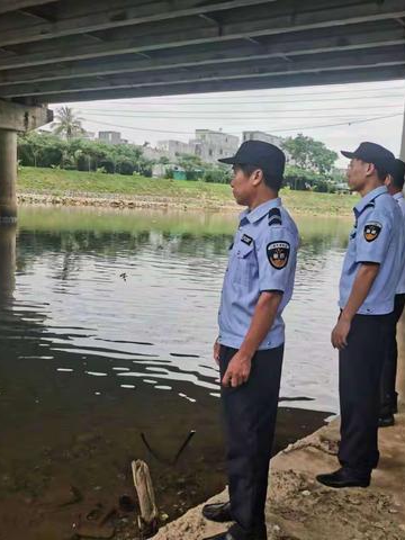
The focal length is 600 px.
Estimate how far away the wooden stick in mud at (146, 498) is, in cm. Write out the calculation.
Edges: (140, 459), (150, 536)
True size ≈ 39.7 cm
Size in the image = √((150 − 140)² + (536 − 459)²) = 78 px
Depth = focal length × true size / size in the image = 600 × 39.7 / 78 = 305.4 cm
